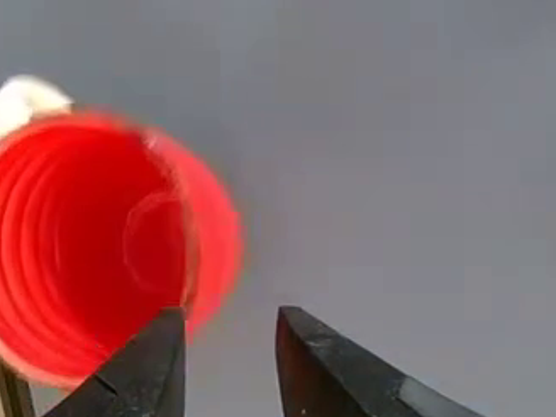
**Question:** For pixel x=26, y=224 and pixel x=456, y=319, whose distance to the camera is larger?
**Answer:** Pixel x=456, y=319.

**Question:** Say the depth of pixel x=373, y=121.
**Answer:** 26.3 centimeters.

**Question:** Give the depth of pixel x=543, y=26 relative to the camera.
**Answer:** 25.3 centimeters.

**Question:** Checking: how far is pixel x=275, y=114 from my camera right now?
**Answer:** 27.2 centimeters.

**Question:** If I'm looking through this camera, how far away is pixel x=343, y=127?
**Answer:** 26.5 centimeters.

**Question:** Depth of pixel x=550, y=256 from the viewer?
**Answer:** 24.5 centimeters.

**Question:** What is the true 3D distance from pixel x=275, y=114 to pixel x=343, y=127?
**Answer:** 3.3 centimeters.

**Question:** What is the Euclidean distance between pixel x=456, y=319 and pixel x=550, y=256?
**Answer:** 4.4 centimeters.

